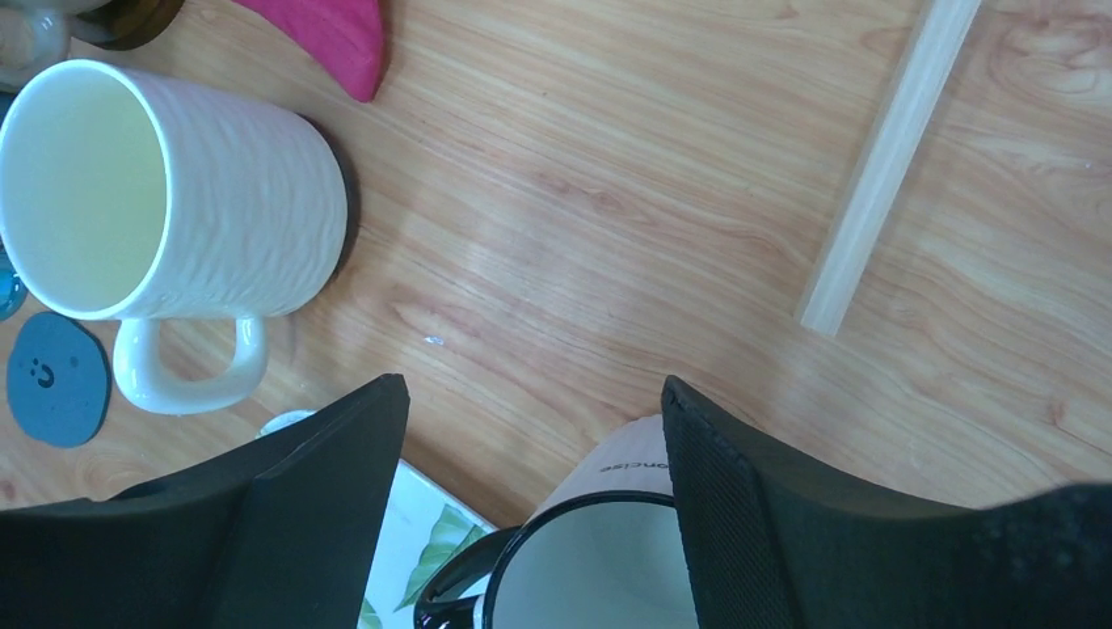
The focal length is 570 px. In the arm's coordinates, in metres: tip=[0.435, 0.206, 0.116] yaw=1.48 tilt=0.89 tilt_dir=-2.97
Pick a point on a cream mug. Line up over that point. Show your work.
Cream mug: pixel (175, 197)
Going straight down, the gripper lands at: (603, 355)
Gap right in the picture ≈ -0.123 m
Gap up in the picture ≈ 0.056 m
Picture right, in the arm's axes = (cos(yaw), sin(yaw)) = (cos(1.48), sin(1.48)) = (0.091, 0.996)
Picture up, in the arm's axes = (-sin(yaw), cos(yaw)) = (-0.996, 0.091)
Move = gap right × picture right + gap up × picture up = -0.123 × (0.091, 0.996) + 0.056 × (-0.996, 0.091) = (-0.067, -0.117) m
Target = tip + move = (0.435, 0.206) + (-0.067, -0.117) = (0.368, 0.089) m
Length of the move = √((-0.067)² + (-0.117)²) = 0.135 m
Lined up before moving (within 0.02 m)? 0.135 ≥ 0.02, so no
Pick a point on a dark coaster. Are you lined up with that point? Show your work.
Dark coaster: pixel (59, 383)
Going straight down, the gripper lands at: (603, 355)
Gap right in the picture ≈ -0.337 m
Gap up in the picture ≈ -0.028 m
Picture right, in the arm's axes = (cos(yaw), sin(yaw)) = (cos(1.48), sin(1.48)) = (0.091, 0.996)
Picture up, in the arm's axes = (-sin(yaw), cos(yaw)) = (-0.996, 0.091)
Move = gap right × picture right + gap up × picture up = -0.337 × (0.091, 0.996) + (-0.028) × (-0.996, 0.091) = (-0.003, -0.338) m
Target = tip + move = (0.435, 0.206) + (-0.003, -0.338) = (0.432, -0.132) m
Length of the move = √((-0.003)² + (-0.338)²) = 0.338 m
Lined up (within 0.02 m)? 0.338 ≥ 0.02, so no
